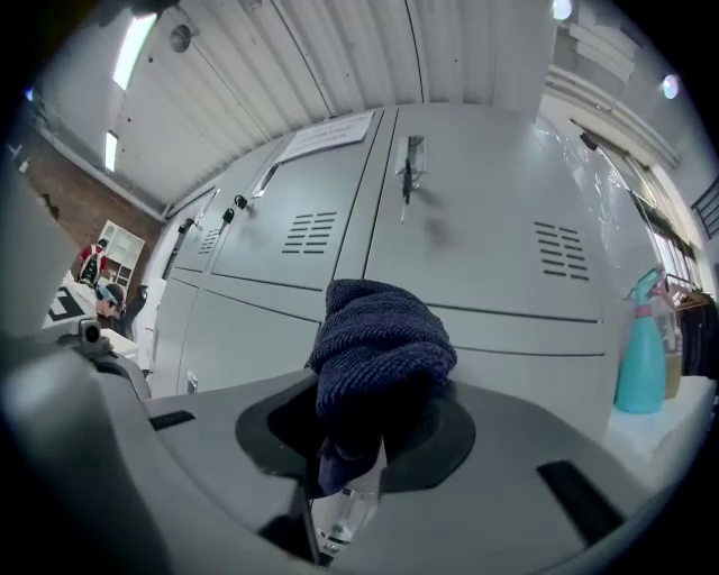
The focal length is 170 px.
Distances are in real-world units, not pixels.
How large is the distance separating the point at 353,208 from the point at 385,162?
0.096m

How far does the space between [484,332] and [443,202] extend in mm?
141

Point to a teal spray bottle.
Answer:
[643,348]

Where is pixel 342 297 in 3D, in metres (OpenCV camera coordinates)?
(-0.011, 0.008, 0.107)

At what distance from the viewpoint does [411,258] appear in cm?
15.8

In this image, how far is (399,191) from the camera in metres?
0.189

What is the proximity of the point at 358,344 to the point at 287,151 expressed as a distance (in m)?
0.470

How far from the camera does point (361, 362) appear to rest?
65 millimetres

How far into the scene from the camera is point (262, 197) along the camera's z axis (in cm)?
28.4

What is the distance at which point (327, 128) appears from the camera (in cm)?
31.6

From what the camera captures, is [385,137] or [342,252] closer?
[342,252]

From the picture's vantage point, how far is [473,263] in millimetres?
139

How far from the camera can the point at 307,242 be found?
204 mm

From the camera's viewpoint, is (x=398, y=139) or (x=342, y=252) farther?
(x=398, y=139)

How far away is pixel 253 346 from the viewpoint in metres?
0.178

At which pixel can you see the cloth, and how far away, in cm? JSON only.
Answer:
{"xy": [382, 343], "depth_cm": 7.1}

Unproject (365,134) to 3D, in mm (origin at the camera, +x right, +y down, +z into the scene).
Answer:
(11, -286, 259)

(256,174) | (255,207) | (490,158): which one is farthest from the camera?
(256,174)

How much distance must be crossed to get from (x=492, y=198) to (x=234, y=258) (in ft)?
1.241

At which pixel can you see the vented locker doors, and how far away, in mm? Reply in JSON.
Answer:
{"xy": [494, 224], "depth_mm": 143}
